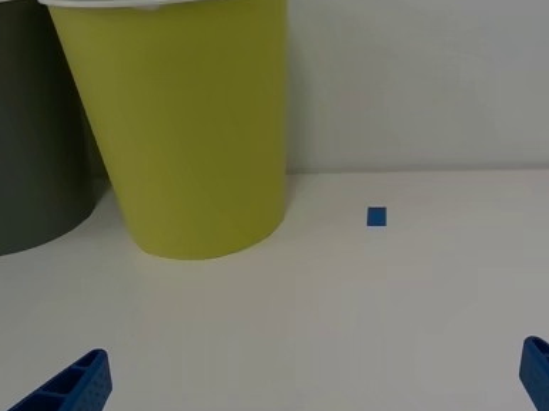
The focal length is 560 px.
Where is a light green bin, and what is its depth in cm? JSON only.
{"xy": [191, 120], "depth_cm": 43.4}
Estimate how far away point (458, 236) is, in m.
0.52
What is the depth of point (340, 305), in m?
0.44
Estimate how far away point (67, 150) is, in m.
0.54
